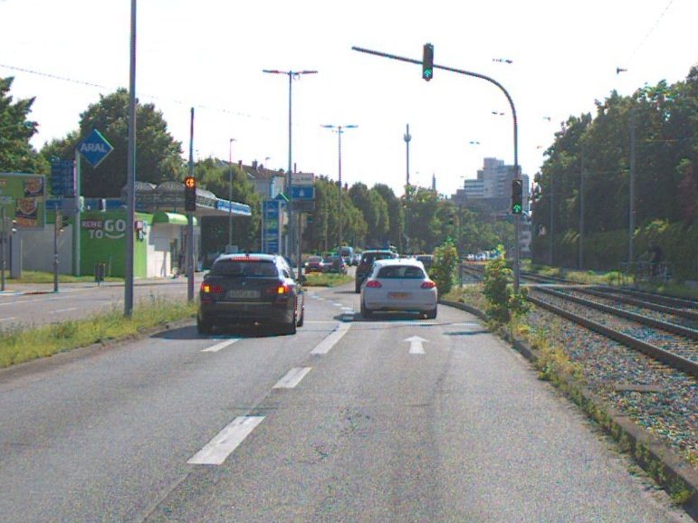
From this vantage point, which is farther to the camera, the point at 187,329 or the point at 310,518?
the point at 187,329

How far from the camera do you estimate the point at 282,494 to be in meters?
9.82

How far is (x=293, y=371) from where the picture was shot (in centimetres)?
2023

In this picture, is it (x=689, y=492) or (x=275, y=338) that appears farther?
(x=275, y=338)

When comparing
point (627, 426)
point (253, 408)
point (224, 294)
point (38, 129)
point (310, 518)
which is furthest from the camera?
point (38, 129)

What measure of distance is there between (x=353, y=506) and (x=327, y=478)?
1.12 m

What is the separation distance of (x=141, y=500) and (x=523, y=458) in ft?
11.1

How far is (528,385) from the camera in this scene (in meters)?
18.3

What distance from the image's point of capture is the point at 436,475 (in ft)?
34.8

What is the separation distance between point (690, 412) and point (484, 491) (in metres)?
5.30

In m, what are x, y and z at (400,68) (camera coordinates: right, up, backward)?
(1.30, 4.62, -36.60)

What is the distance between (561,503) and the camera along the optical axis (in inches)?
377

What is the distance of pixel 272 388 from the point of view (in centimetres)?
1786

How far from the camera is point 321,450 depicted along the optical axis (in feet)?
39.8

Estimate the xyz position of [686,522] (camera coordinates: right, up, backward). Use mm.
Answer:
(2063, -1524, -8837)

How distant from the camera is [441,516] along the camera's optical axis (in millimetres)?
8934

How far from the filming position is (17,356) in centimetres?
1944

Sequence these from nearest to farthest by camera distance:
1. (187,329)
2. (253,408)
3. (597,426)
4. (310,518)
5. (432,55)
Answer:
(310,518) < (597,426) < (253,408) < (187,329) < (432,55)

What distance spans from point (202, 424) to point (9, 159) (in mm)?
69728

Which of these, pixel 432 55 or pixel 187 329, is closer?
pixel 187 329

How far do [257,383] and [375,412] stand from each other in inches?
145

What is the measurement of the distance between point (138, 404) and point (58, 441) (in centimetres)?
297

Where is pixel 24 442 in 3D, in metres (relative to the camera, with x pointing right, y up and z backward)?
(-2.71, -1.45, -12.51)
